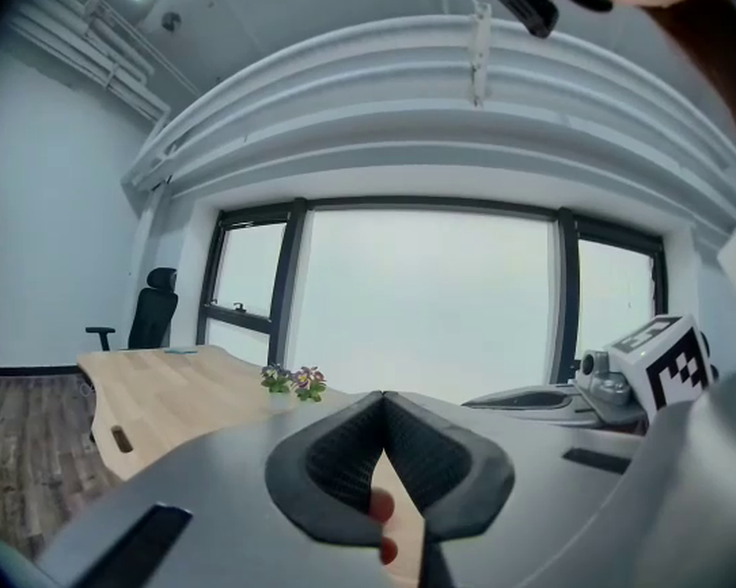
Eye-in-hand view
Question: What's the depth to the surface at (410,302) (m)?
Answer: 1.105 m

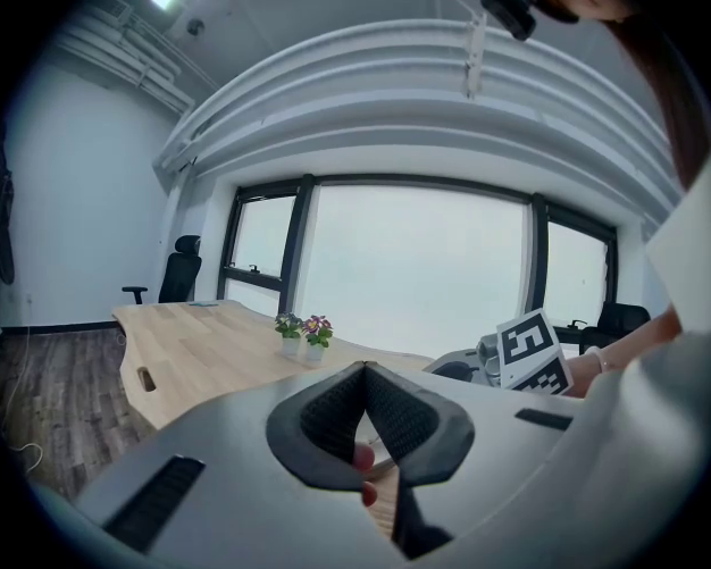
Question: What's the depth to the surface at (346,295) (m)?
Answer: 1.174 m

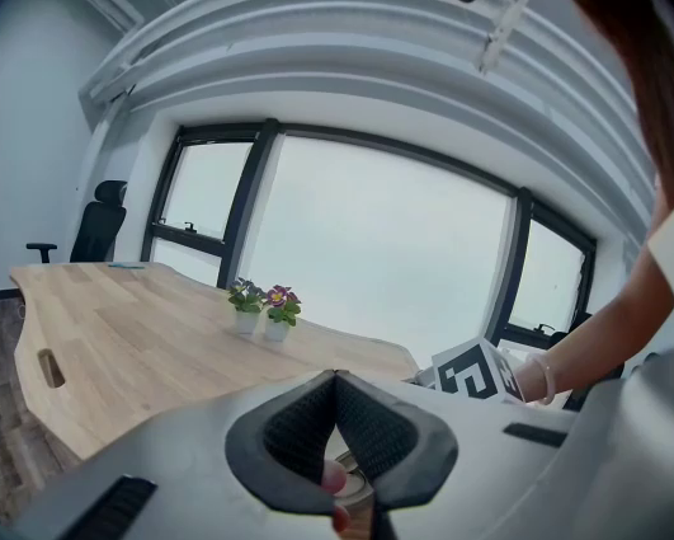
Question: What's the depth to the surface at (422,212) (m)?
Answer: 1.026 m

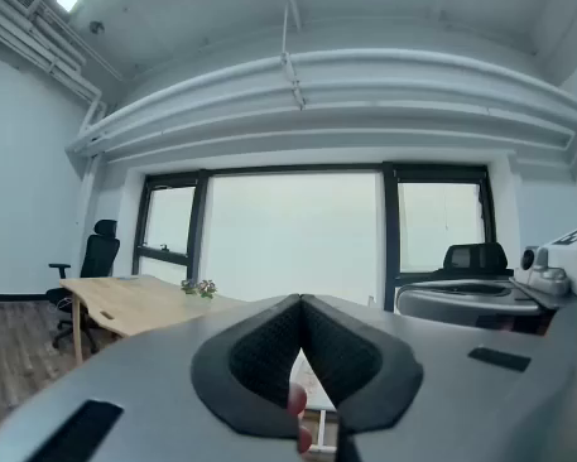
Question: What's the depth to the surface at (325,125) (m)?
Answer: 1.190 m

